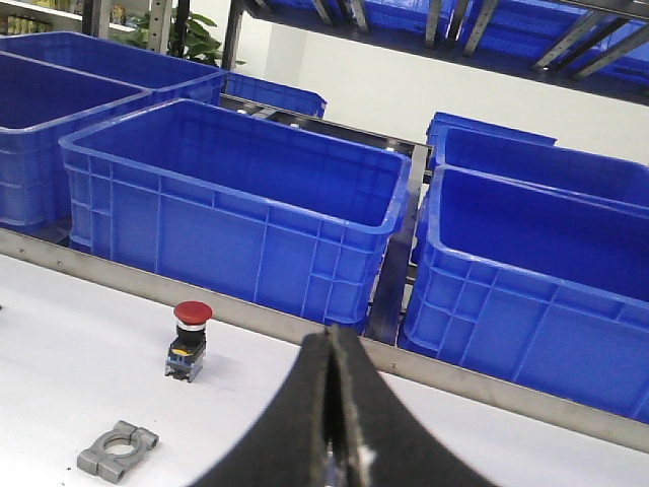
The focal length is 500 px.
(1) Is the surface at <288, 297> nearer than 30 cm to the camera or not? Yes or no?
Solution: No
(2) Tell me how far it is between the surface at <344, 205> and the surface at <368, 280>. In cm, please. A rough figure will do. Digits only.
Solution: 30
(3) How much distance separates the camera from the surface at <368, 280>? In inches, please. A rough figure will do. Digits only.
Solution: 24
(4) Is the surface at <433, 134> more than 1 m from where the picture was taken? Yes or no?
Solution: Yes
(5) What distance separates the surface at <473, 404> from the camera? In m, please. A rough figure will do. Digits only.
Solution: 0.60
